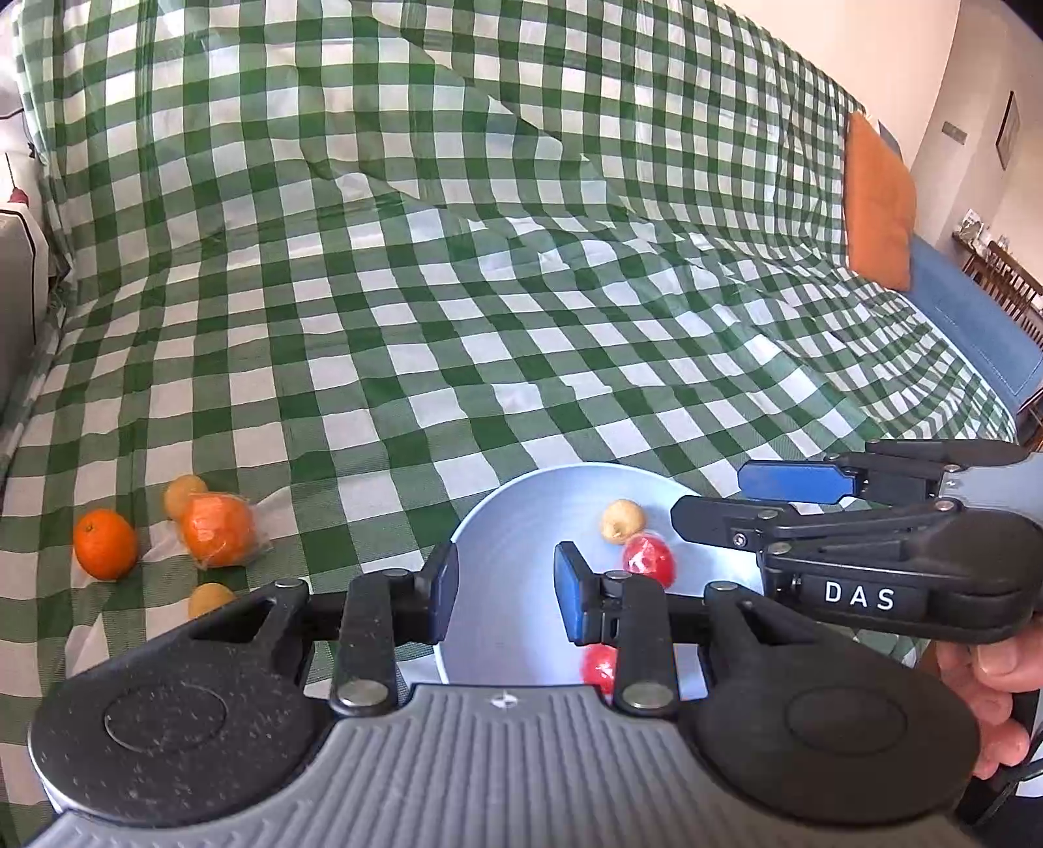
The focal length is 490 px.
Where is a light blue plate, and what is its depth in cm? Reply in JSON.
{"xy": [521, 522], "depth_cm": 26.1}
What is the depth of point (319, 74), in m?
0.365
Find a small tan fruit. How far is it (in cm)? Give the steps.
Position in the image: (622, 520)
Edges: (601, 535), (640, 506)
Span in pixels = sqrt((640 - 601)^2 + (535 - 506)^2) = 49 px
Physical span: about 2.7 cm
Distance = focal length * physical span / span in pixels = 490 * 2.7 / 49 = 27.0 cm
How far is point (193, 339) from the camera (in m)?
0.317
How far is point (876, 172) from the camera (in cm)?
79.5
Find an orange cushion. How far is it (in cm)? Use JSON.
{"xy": [877, 202], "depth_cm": 82.4}
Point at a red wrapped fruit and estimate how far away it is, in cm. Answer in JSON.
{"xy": [648, 561], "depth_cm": 24.0}
